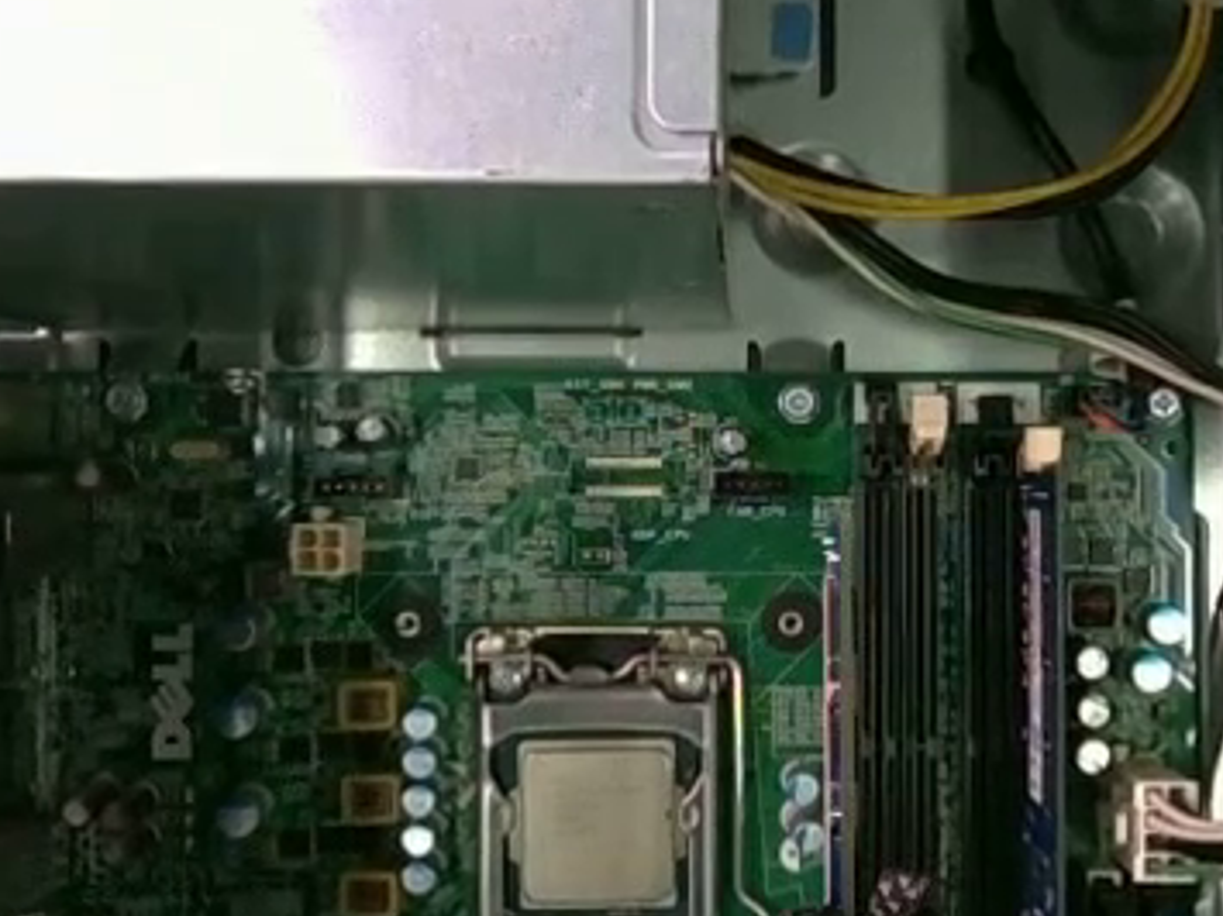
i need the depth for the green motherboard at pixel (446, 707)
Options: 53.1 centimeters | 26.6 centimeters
26.6 centimeters
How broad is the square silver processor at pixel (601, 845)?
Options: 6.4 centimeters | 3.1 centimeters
3.1 centimeters
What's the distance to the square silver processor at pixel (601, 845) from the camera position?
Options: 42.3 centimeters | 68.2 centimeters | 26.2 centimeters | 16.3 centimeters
26.2 centimeters
